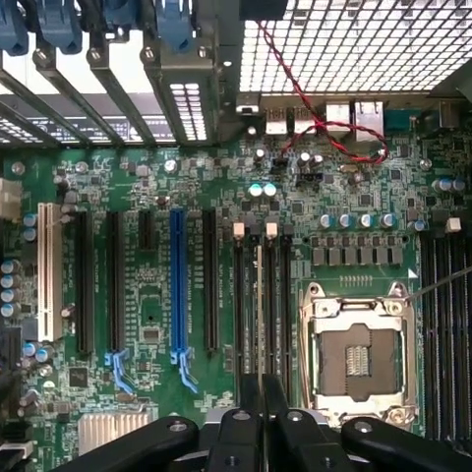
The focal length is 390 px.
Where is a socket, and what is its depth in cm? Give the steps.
Location: (354, 349)
Edges: (301, 355), (416, 355)
Size in pixels = 416 - 301 = 115 px
Actual size ≈ 7.7 cm
Distance = focal length × actual size / size in pixels = 390 × 7.7 / 115 = 26.1 cm
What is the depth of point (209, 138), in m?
0.243
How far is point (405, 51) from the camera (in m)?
0.178
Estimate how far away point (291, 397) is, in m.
0.251
